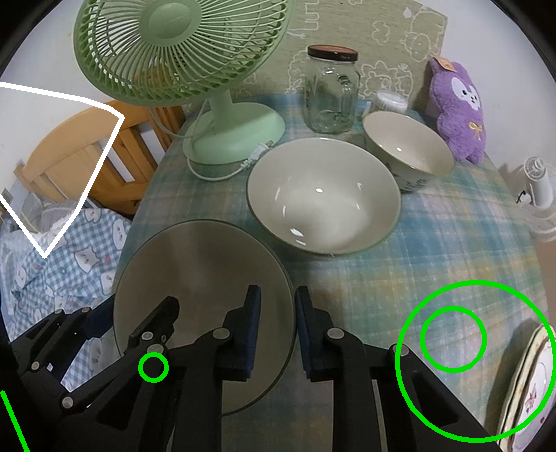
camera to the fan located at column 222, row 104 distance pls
The fan located at column 222, row 104 sits about 10.3 in away.

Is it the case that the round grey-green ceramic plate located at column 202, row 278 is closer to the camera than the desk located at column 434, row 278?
yes

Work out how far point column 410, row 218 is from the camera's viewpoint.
8.7 in, roughly.

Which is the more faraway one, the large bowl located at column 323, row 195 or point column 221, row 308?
Looks like the large bowl located at column 323, row 195.

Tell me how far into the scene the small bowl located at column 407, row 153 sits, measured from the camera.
The camera is 9.3 in from the small bowl located at column 407, row 153.

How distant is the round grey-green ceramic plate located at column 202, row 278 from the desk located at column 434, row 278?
9.0 in or so.

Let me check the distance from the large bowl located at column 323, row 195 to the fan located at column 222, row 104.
Looks like 8.1 in.

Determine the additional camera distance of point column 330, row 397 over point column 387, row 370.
I'd say 3.2 in.

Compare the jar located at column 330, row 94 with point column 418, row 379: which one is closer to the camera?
Should be point column 418, row 379.

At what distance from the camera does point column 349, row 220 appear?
Close to 7.9 in.

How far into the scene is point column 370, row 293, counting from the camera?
7.2 in from the camera.

